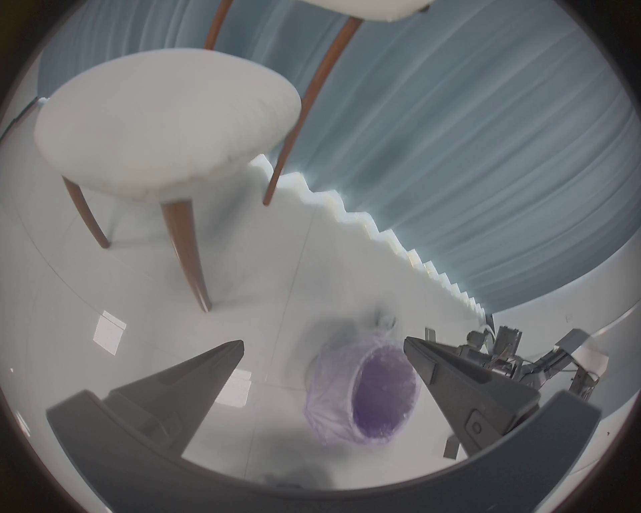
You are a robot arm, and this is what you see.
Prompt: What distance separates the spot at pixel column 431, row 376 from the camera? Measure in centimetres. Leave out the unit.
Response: 6.0

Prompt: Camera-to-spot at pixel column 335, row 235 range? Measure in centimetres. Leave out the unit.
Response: 73.8

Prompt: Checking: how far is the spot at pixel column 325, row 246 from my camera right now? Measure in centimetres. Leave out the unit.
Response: 68.8

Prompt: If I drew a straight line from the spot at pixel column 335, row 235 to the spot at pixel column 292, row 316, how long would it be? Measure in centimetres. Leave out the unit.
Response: 38.4

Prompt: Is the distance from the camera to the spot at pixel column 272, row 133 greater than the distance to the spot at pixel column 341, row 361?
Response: No

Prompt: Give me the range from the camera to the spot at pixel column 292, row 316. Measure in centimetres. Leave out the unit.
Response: 50.9

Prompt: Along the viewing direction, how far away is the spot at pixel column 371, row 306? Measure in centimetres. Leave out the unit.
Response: 68.4

